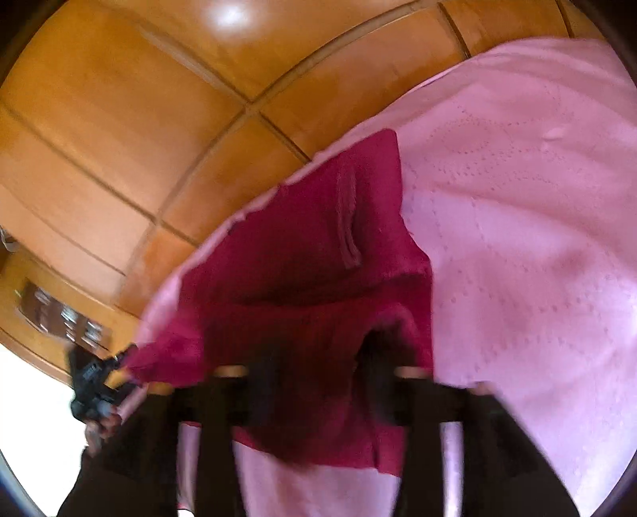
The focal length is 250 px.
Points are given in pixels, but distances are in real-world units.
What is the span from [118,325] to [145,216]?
1999 millimetres

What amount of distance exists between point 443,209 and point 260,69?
0.39 meters

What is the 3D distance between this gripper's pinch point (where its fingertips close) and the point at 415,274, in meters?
0.08

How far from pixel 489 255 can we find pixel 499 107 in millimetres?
203

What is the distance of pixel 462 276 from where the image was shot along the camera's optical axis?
142mm

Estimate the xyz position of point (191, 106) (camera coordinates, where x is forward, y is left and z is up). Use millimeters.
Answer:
(357, 248, 320)

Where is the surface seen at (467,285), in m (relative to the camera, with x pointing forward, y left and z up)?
(0.136, -0.095, -0.009)

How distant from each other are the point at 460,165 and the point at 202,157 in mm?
494

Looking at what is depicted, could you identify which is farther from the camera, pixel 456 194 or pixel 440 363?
pixel 456 194

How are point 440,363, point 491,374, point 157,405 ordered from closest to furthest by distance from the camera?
point 157,405, point 491,374, point 440,363

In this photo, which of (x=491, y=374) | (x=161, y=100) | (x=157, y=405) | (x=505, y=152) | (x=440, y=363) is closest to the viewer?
(x=157, y=405)

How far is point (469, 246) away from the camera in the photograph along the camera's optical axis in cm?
14.8

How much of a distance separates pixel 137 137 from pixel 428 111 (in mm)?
566

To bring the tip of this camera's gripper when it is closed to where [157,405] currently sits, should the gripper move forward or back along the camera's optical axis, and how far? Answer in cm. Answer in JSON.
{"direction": "back", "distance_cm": 6.9}

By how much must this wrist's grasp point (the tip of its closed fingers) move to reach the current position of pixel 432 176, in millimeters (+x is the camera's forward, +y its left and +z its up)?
(73, -106, 124)

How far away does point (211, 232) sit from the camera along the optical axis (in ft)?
2.10

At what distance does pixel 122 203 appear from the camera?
20.07 inches

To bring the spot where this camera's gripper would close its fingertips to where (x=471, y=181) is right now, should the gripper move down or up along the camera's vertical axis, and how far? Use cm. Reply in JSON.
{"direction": "up", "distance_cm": 11.3}

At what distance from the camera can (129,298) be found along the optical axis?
91.6 centimetres

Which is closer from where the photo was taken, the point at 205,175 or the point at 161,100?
the point at 161,100

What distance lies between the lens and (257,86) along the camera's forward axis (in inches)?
13.64

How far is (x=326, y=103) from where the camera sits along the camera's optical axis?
38.2 centimetres

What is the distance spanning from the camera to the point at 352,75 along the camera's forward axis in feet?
1.09

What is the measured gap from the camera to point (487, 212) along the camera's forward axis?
0.15 m

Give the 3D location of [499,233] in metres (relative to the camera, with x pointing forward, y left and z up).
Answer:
(0.134, -0.123, 0.025)

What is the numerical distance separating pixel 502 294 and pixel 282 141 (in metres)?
0.47

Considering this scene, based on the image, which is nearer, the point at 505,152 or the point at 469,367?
the point at 469,367
